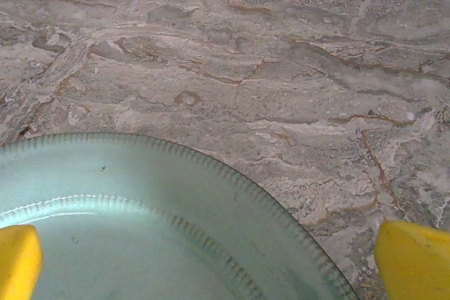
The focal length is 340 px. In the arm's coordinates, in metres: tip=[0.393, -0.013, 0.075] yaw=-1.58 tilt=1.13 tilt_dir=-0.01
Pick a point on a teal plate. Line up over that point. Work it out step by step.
Teal plate: at (126, 233)
Spot straight below the gripper: (210, 287)
Offset right in the picture ~ -0.037 m
Offset up in the picture ~ 0.022 m
Picture right, in the arm's axes = (cos(yaw), sin(yaw)) = (cos(-1.58), sin(-1.58)) = (-0.009, -1.000)
Picture up, in the arm's axes = (-sin(yaw), cos(yaw)) = (1.000, -0.009)
Move = offset right * picture right + offset up * picture up = -0.037 * (-0.009, -1.000) + 0.022 * (1.000, -0.009) = (0.022, 0.037) m
Target = tip + move = (0.393, -0.013) + (0.022, 0.037) = (0.415, 0.024) m
Distance to move = sqrt(0.022**2 + 0.037**2) = 0.043 m
Lined up already (within 0.02 m)? 0.043 >= 0.02, so no
